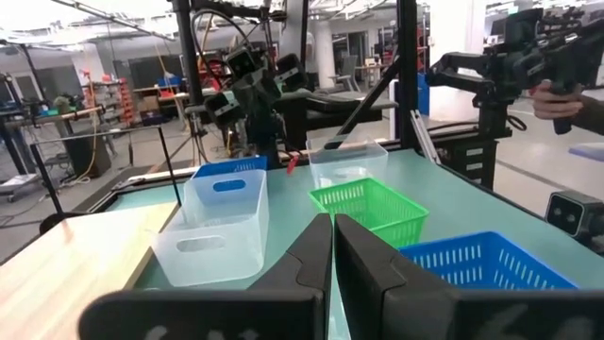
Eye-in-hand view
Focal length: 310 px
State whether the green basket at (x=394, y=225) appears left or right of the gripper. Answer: Right
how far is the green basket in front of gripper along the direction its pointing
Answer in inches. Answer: 10.2 inches
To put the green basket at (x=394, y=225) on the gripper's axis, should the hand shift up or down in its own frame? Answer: Down
